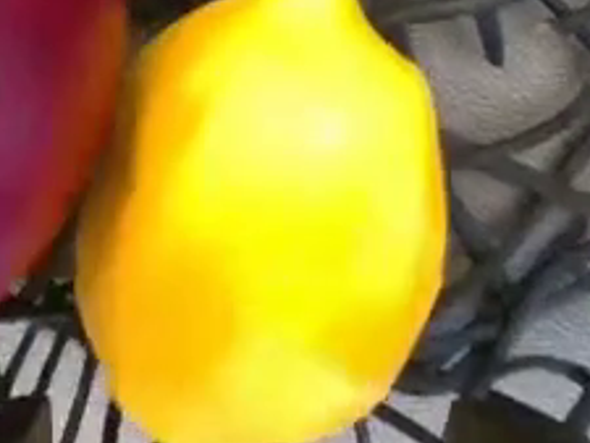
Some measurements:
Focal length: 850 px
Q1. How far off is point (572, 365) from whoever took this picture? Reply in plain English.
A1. About 171 mm from the camera.

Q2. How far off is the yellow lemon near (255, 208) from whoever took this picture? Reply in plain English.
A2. About 104 mm from the camera.

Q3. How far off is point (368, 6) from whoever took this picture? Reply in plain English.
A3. About 149 mm from the camera.

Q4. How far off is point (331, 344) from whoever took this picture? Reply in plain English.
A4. About 112 mm from the camera.

